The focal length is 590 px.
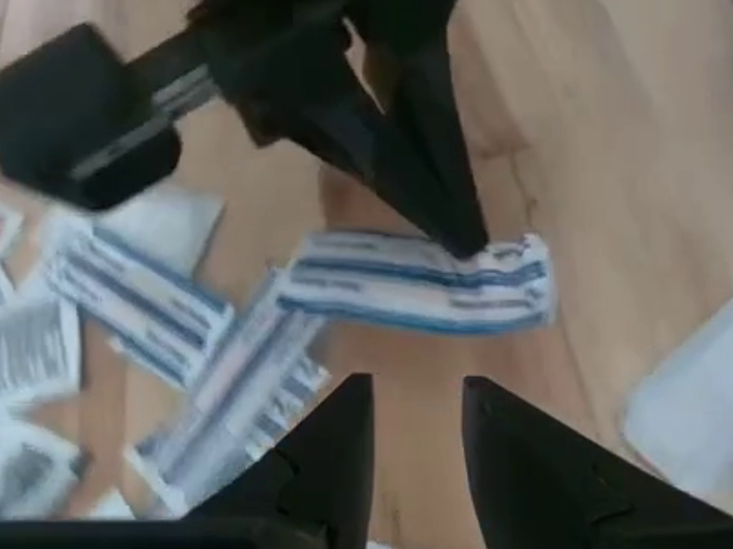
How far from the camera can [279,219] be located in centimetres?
24.1

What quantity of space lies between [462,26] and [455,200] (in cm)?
12.4

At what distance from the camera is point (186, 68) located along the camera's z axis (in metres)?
0.16

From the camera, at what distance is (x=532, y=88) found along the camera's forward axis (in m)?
0.24

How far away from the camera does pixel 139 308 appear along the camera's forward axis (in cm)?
23.7

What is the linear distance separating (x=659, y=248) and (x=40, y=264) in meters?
0.25

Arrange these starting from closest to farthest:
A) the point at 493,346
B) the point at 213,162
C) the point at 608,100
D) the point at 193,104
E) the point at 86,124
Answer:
the point at 86,124
the point at 193,104
the point at 493,346
the point at 608,100
the point at 213,162

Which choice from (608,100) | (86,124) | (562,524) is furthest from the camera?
(608,100)

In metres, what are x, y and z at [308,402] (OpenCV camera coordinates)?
(-0.020, 0.045, 0.204)

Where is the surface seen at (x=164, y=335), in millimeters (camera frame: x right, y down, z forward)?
(-79, 24, 229)

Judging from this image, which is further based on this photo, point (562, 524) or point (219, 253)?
point (219, 253)

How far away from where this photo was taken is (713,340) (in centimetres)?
18.2

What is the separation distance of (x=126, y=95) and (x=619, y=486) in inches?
5.35

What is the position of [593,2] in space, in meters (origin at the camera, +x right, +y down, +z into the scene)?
(0.095, -0.114, 0.250)

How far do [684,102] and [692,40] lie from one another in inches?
1.18

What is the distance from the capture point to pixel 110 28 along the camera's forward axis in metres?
0.32

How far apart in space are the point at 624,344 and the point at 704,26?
5.37 inches

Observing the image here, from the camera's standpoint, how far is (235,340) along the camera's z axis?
0.22 m

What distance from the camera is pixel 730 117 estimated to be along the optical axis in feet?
0.70

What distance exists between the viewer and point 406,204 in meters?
0.17

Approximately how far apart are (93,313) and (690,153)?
23.7 cm

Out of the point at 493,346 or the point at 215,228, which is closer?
the point at 493,346
